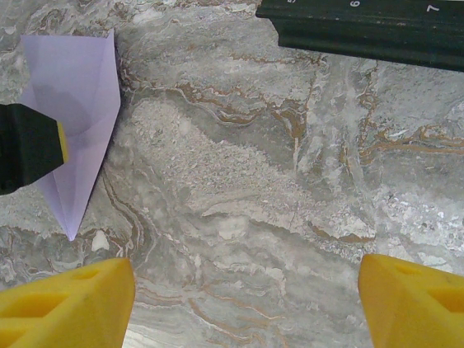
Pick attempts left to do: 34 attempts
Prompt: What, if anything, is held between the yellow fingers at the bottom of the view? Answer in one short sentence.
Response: The yellow fingers are not holding anything.

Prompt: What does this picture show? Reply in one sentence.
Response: A gripper with yellow fingers is above a grey marbled surface, with a folded pale purple piece of paper at the left and part of a dark, numbered ruler-like strip at the top right.

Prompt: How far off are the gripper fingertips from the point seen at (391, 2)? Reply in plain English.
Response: From the fingertips, the distance to the point seen at (391, 2) comes to 6.2 inches.

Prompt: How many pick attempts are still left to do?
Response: 34 attempts

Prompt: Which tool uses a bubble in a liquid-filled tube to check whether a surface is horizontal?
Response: A spirit level

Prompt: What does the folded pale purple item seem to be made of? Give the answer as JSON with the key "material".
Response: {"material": "paper"}

